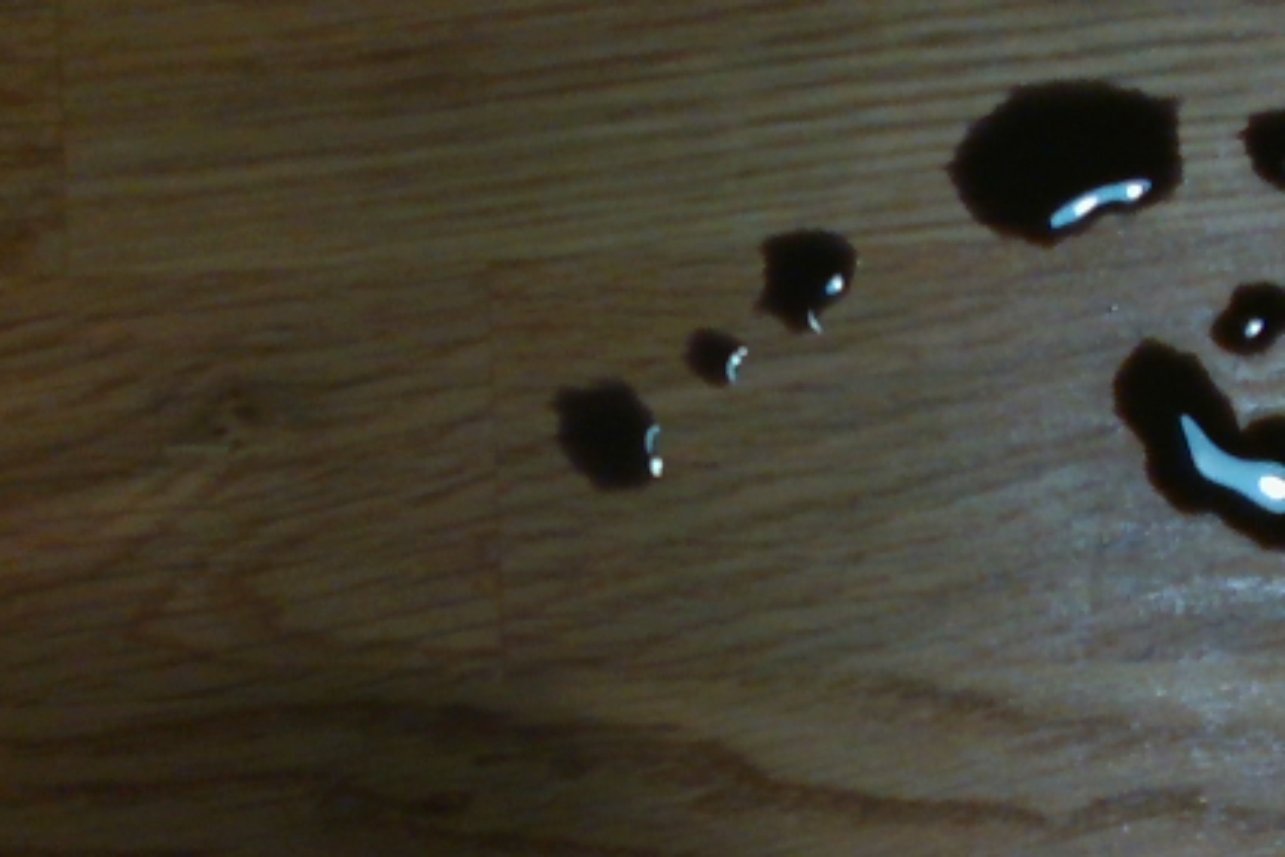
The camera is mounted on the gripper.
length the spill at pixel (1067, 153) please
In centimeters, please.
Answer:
~2.5 cm
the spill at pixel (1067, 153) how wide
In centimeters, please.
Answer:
~1.7 cm
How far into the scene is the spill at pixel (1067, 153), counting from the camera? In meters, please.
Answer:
~0.208 m
